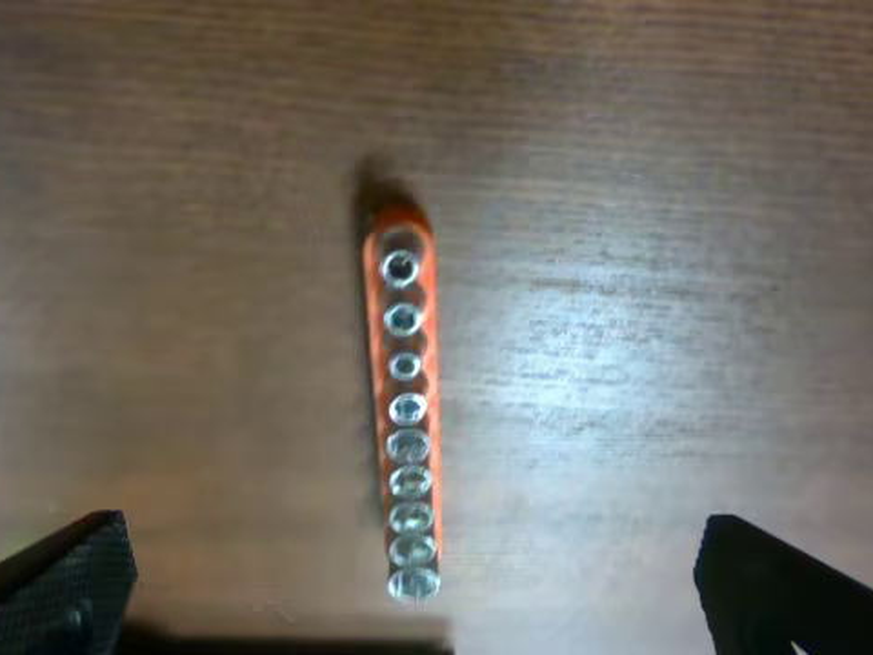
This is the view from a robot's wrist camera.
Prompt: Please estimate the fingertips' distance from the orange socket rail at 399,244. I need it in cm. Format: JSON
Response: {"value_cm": 7}

